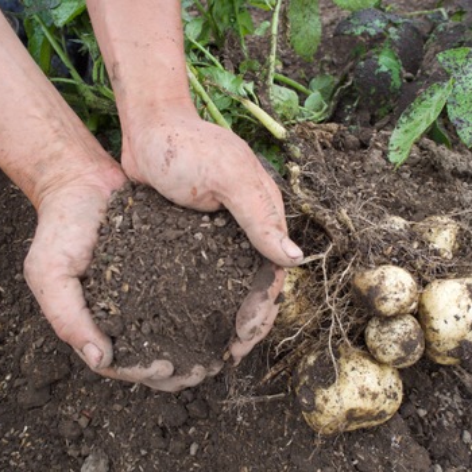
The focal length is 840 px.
The nearer to the camera, of pixel <297, 180> and pixel <196, 309>, is pixel <196, 309>.
The potato at <345, 391> appears at a camera distance of 664 mm.
The depth of pixel <347, 259> is 712 mm.
Pixel <73, 220> appears at a camera distance of 667 mm.
A straight line from pixel <73, 220> to the potato at <345, 391> would be 255 mm long.
A straight line from pixel <347, 259> to pixel <297, 180> would be 88 mm long.
